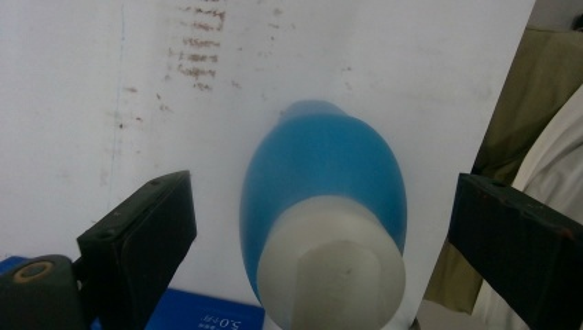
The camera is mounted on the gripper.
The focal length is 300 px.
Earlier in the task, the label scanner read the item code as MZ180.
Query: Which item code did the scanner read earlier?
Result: MZ180
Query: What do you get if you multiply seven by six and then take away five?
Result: Thirty-seven
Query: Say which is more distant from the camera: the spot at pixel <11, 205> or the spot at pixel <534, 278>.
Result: That would be the spot at pixel <11, 205>.
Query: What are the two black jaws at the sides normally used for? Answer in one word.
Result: Gripping
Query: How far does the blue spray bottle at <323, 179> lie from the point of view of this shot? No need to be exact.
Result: Its depth is about 81 millimetres.
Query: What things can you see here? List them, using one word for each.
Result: bottle, fabric, gripper
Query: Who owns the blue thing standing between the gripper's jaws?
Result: Can't tell from the photo
